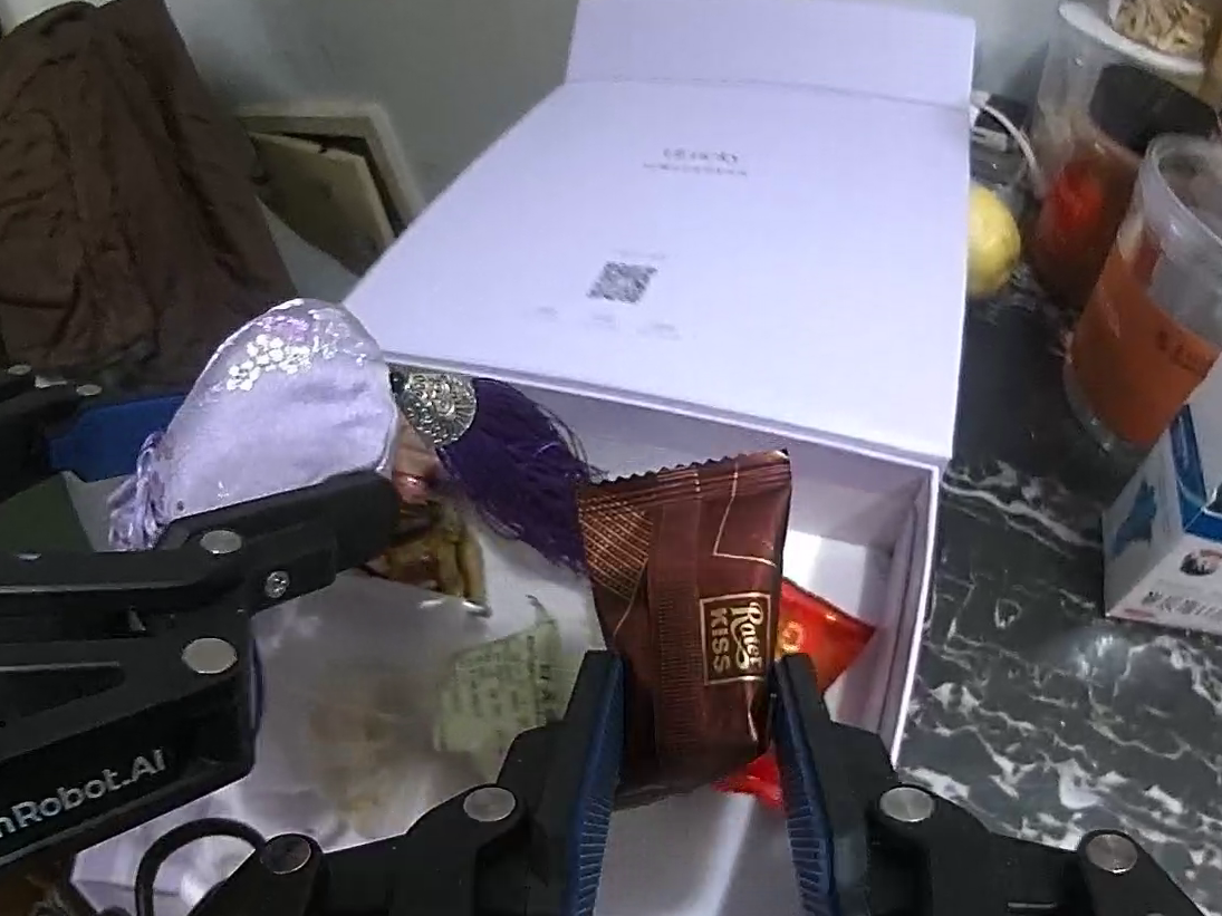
Question: How far should the jaws open to grab the brown packet at <683, 547>?
Answer: 1.2 inches.

Question: The brown packet at <683, 547> to the green packet at <497, 687>, how far?
Answer: 4.0 inches.

Question: Which has more distance from the camera: the green packet at <497, 687> or the brown packet at <683, 547>?
Answer: The green packet.

Question: Along whichever side is longest, how long is the brown packet at <683, 547>?
Answer: 2.2 inches.

